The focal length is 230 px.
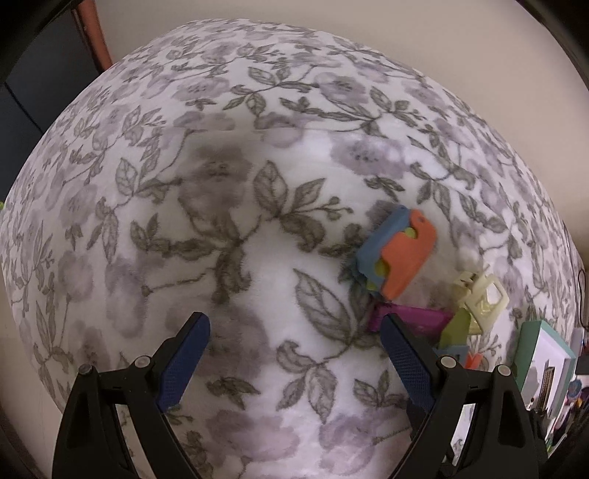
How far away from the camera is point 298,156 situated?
17.7cm

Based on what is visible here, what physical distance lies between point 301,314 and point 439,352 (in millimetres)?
107

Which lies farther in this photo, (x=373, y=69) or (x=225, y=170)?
(x=373, y=69)

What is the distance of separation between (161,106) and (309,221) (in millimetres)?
228

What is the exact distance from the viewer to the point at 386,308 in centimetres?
13.9

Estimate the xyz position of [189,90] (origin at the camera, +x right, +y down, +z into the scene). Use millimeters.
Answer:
(-126, -197, 200)

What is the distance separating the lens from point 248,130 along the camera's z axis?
0.601ft

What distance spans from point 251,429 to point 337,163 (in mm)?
217

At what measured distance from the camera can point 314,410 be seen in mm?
129

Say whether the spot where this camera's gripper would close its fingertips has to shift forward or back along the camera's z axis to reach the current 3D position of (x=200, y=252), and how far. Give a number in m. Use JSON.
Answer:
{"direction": "forward", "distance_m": 0.021}

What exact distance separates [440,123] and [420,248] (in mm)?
207

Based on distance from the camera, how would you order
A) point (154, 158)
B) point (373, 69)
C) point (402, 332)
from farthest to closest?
point (373, 69), point (154, 158), point (402, 332)

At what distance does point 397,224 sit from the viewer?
0.487 ft

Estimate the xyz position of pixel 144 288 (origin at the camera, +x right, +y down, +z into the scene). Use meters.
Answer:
(-0.112, 0.026, 0.141)

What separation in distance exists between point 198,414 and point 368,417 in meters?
0.12

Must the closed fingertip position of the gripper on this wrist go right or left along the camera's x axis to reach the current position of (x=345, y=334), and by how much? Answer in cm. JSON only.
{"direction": "right", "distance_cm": 3.6}

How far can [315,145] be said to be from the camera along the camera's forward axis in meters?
0.18

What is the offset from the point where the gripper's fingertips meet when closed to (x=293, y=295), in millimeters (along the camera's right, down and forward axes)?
(0, -7, 18)

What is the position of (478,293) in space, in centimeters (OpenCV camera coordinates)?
(14.8, 3.2, 13.5)

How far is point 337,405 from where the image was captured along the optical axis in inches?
5.13

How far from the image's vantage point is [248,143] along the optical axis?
17.6 centimetres

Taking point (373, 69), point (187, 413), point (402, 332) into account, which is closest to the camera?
point (402, 332)

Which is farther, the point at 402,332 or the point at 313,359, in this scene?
the point at 313,359

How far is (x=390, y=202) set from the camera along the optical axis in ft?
0.57

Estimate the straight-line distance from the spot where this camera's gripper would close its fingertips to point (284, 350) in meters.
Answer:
0.03

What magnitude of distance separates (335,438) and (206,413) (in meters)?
0.09

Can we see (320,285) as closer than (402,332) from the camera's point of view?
No
